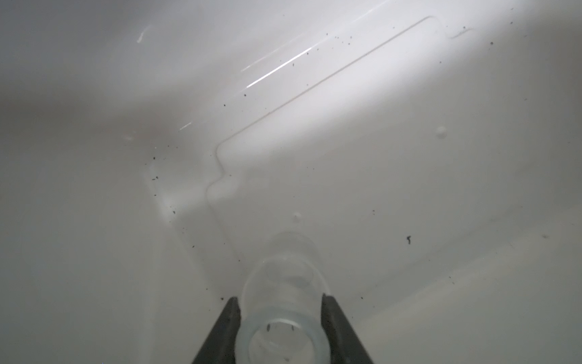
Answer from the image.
1. For this image, determine the depth of point (210, 25).
15 cm
2. For this image, determine the depth of point (441, 6).
15 cm
3. For this image, determine the depth of point (242, 72).
16 cm
